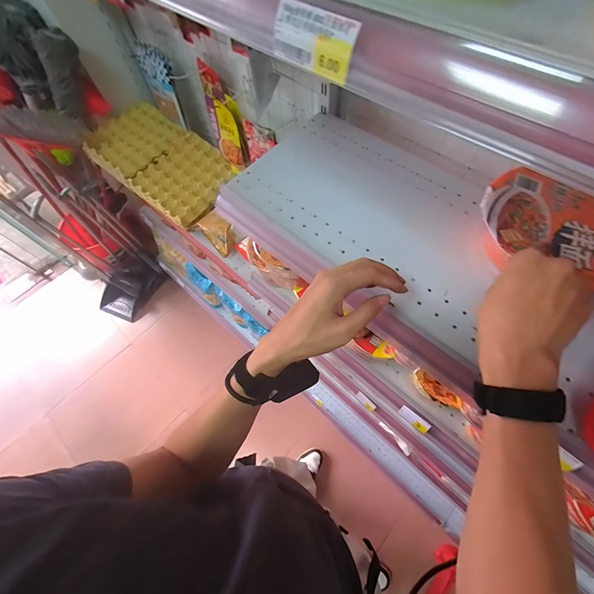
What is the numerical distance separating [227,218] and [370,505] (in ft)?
4.156

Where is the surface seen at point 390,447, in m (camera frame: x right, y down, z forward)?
(0.354, 0.568, 1.106)

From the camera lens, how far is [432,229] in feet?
1.424

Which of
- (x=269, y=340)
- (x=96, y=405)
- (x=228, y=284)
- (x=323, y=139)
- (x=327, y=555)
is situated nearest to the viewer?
(x=269, y=340)

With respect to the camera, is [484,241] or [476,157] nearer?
[484,241]

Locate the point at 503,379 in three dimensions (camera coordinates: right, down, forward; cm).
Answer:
(17.5, 6.9, 24.7)

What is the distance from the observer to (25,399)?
135.1 centimetres

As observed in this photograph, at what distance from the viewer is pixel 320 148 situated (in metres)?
0.513

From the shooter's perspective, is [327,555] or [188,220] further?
[188,220]

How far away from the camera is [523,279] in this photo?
26.7 centimetres

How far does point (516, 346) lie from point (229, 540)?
1.039 ft

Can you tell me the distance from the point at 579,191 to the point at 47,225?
5.221 ft

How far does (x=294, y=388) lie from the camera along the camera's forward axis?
0.374 metres

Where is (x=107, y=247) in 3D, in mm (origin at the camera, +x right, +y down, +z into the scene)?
(-949, -248, 1463)

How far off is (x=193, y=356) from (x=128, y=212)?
81.3 centimetres

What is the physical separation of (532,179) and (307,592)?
0.548 m

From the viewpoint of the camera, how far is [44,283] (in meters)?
1.567

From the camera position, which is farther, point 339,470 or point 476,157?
point 339,470

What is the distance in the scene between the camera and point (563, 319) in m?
0.246

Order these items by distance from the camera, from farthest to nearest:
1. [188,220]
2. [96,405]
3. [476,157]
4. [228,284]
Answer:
[96,405], [228,284], [188,220], [476,157]

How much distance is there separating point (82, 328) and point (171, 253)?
2.304ft

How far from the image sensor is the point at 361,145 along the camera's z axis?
1.699ft

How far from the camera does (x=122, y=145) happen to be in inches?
38.06
